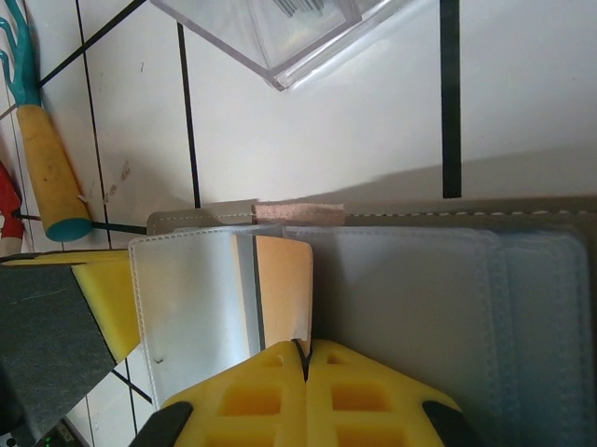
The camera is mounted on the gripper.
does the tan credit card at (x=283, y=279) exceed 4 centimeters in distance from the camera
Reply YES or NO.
YES

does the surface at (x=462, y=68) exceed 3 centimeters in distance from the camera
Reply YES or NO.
YES

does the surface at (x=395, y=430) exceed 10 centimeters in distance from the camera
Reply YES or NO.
NO

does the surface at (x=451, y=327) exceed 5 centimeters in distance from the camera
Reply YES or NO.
YES

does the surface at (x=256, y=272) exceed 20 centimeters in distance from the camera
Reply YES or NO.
NO

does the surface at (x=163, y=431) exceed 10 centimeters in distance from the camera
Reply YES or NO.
NO

